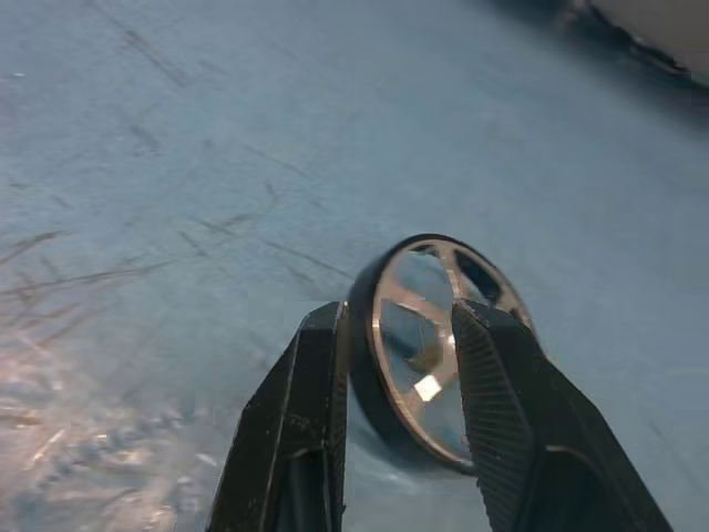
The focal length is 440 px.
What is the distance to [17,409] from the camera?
124 mm

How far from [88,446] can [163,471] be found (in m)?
0.02

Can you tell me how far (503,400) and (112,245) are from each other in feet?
0.49

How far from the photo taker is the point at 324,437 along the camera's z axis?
0.06 m

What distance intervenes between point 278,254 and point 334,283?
27 millimetres

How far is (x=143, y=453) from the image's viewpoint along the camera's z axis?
130 millimetres

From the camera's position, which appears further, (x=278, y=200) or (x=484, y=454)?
(x=278, y=200)

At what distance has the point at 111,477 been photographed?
0.12 m

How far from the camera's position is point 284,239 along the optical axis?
19.3cm

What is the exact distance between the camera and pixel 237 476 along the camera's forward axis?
60mm

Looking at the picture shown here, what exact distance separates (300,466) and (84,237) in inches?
5.55

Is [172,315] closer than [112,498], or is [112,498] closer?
[112,498]

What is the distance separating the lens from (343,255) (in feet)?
0.66

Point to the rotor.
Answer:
(427, 334)

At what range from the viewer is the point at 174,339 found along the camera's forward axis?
15.1cm

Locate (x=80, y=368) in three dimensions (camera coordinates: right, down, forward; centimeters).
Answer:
(-8.4, 3.1, 13.6)

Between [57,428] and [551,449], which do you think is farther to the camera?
[57,428]

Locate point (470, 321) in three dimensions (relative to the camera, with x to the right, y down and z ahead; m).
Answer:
(0.025, 0.011, 0.090)
